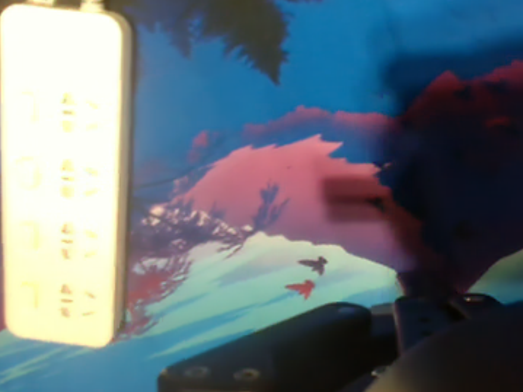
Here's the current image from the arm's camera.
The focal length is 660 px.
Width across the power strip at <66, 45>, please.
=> approx. 7.5 centimeters
